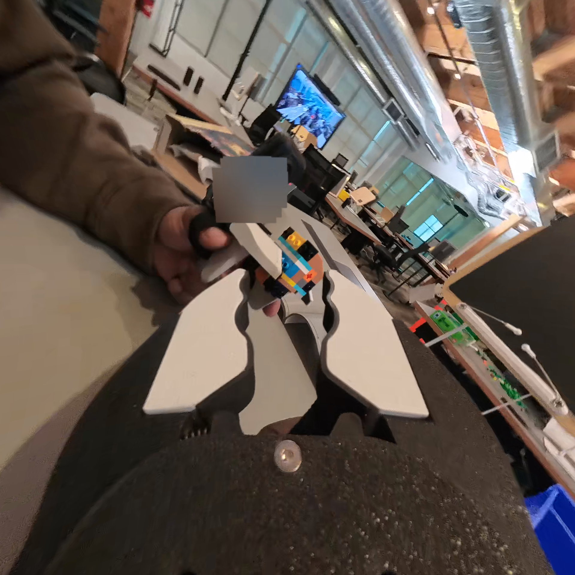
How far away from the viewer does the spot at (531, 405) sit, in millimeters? Looks like 1622 mm.
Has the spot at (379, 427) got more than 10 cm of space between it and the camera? No.
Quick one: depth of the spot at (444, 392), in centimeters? 6.7 cm from the camera.
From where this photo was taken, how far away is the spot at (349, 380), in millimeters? Roughly 70 mm.
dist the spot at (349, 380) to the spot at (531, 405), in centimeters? roughly 237.2 cm
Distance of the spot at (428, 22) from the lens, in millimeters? Somewhere near 3692 mm.
